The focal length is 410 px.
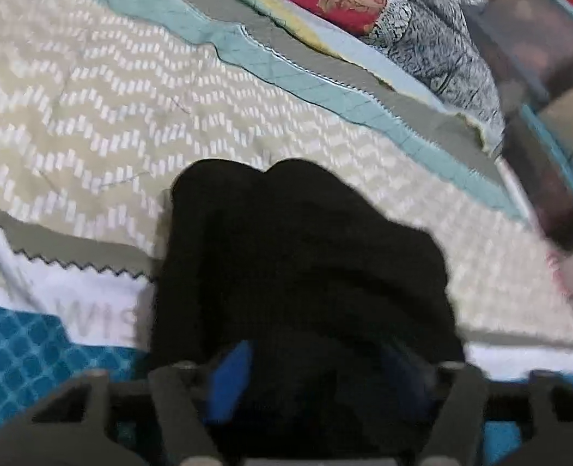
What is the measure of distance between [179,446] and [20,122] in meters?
0.226

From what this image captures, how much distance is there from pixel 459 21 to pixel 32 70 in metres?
1.038

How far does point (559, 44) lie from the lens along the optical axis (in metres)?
0.989

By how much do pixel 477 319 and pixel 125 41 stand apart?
1.482ft

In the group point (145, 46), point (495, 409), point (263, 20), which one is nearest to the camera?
point (495, 409)

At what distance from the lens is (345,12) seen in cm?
67.3

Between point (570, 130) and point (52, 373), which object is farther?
point (570, 130)

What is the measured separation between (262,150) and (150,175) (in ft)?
0.406

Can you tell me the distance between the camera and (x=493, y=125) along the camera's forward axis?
0.907 metres

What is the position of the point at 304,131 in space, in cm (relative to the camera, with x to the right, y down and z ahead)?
(1.8, -10.8, 42.2)

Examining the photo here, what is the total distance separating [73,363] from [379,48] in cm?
81.0

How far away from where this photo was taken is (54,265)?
181 millimetres

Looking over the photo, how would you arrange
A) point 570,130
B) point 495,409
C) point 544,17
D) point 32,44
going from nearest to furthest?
point 495,409 < point 32,44 < point 570,130 < point 544,17

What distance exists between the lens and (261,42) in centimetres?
48.9

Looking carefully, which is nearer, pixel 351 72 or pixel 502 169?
pixel 351 72

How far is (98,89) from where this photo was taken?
268 millimetres

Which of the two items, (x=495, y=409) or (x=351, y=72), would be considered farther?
(x=351, y=72)

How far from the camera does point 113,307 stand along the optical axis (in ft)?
0.624

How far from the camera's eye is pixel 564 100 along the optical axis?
901mm

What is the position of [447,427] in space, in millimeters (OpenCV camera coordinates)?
(30, 36, 65)

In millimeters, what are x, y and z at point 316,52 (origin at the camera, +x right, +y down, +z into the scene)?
(41, -279, 582)

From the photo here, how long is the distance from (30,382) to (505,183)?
0.956 metres

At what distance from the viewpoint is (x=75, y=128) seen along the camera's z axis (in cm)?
23.5
